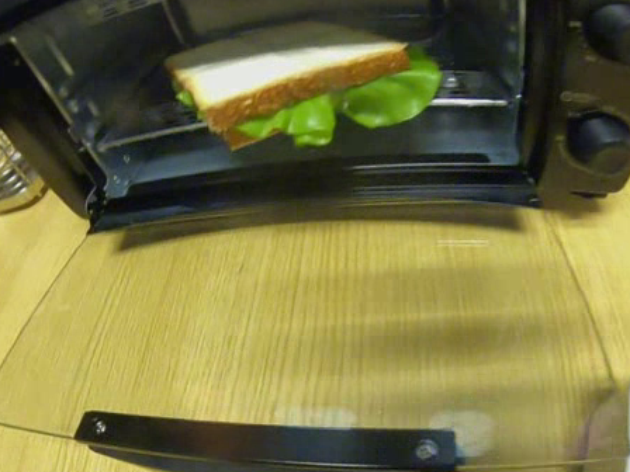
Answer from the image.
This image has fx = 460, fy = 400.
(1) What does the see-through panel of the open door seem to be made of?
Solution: It seems to be made of clear glass.
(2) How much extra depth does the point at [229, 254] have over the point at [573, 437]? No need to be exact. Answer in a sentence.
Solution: I'd say 4 in.
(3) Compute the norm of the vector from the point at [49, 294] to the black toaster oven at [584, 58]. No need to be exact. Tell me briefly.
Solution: Straight line: 12 in.
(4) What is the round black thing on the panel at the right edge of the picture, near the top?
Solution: Knob
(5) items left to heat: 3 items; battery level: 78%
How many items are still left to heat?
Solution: 3 items
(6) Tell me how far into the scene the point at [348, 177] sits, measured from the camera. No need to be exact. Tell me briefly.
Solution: About 9 in from the camera.
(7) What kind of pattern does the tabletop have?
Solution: Streaky wood grain
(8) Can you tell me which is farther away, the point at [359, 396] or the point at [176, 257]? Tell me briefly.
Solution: The point at [176, 257], I'd say.
